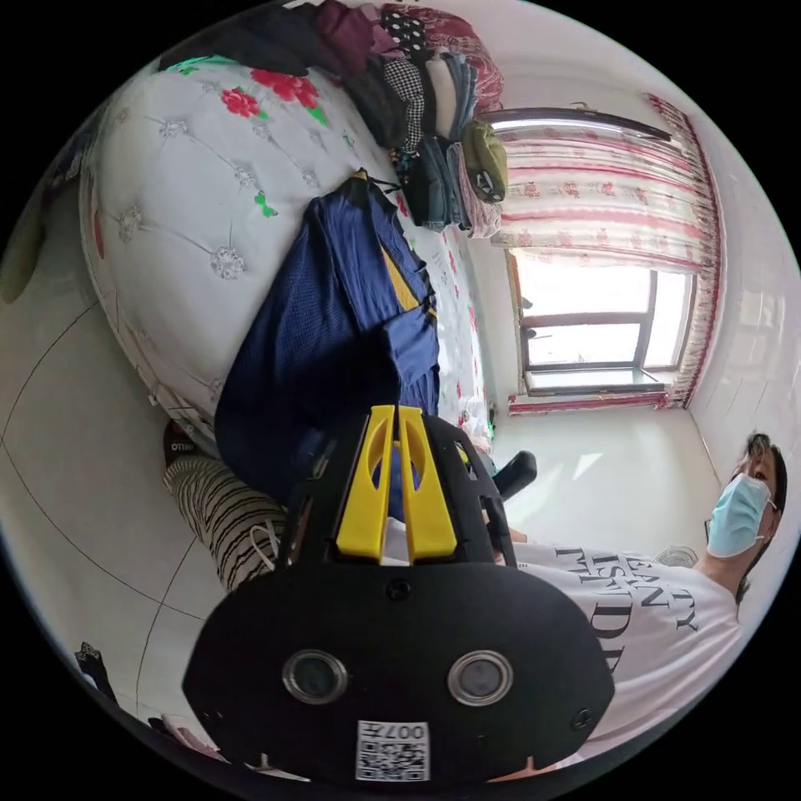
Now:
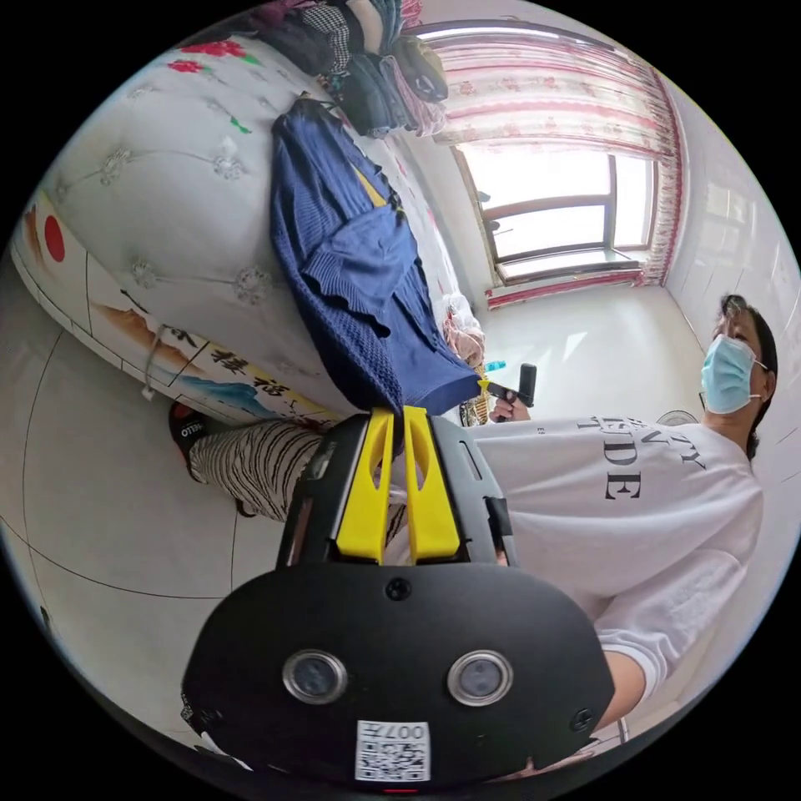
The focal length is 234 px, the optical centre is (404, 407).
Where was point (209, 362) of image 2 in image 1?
[197, 418]
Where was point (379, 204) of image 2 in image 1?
[407, 307]
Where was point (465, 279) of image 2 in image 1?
[491, 382]
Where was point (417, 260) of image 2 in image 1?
[435, 367]
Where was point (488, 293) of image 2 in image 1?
[511, 399]
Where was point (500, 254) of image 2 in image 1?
[531, 362]
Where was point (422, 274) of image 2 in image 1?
[437, 381]
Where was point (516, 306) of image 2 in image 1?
[537, 417]
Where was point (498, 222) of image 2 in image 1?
[535, 330]
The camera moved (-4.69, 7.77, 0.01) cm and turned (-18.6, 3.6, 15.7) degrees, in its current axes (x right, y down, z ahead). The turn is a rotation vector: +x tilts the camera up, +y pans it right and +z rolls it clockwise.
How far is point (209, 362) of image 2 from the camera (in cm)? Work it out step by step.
In image 1: (197, 418)
Lens distortion: too large to triangulate
Depth by eye ≈ 24.1 cm
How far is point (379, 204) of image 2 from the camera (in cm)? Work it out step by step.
In image 1: (407, 307)
Lens distortion: too large to triangulate
Depth by eye ≈ 38.8 cm
